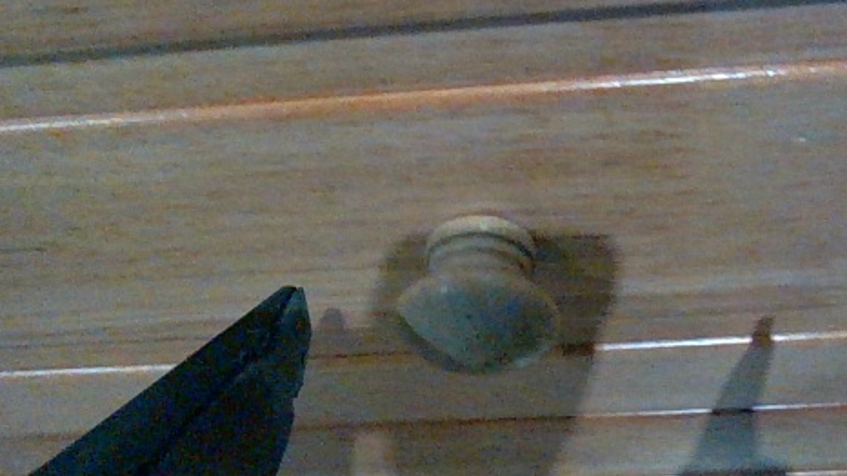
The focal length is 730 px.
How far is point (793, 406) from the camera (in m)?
0.15
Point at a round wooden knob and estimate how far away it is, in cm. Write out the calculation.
Pixel: (477, 315)
Endpoints: (446, 224), (497, 370)
Size in the image = sqrt((497 - 446)^2 + (370 - 224)^2) = 155 px
Physical size: about 2.3 cm
Distance from the camera = focal length * physical size / size in the image = 730 * 2.3 / 155 = 10.8 cm
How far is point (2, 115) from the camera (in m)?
0.10
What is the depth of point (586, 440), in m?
0.17
